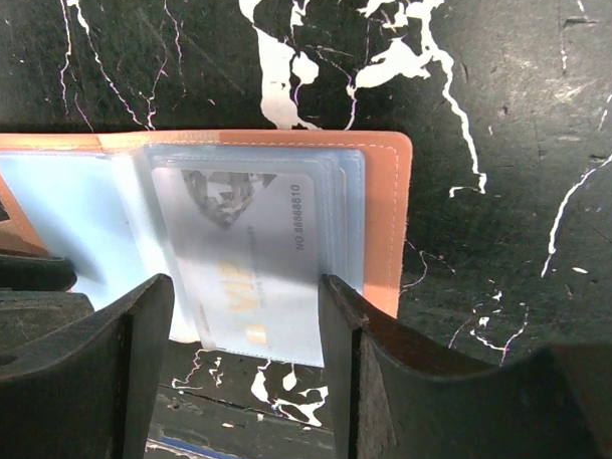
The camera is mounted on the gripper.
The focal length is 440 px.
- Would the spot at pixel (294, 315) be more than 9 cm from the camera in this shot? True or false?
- True
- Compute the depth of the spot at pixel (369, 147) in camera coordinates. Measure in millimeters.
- Around 130 mm
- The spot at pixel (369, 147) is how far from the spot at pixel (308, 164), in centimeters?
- Around 1.9 cm
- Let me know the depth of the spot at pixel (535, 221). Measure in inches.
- Around 5.5 in
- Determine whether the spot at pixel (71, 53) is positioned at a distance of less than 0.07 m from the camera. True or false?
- False
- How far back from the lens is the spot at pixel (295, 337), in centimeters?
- Around 17.4 cm
